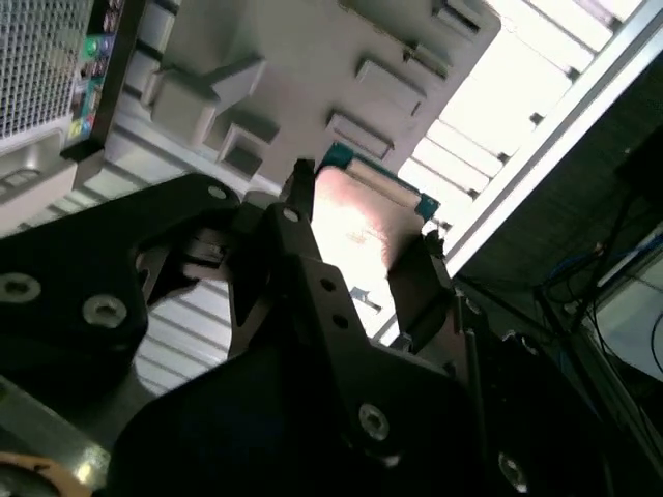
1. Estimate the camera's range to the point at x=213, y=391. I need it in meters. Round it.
0.06 m or so.
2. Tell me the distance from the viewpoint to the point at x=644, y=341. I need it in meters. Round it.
1.29 m from the camera.
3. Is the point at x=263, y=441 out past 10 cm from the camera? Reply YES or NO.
NO
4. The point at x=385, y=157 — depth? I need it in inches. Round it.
Looks like 14 in.
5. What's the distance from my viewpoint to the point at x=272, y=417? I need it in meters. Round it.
Close to 0.06 m.
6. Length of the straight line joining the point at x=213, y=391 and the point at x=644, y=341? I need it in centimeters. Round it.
Best guess: 162 cm.
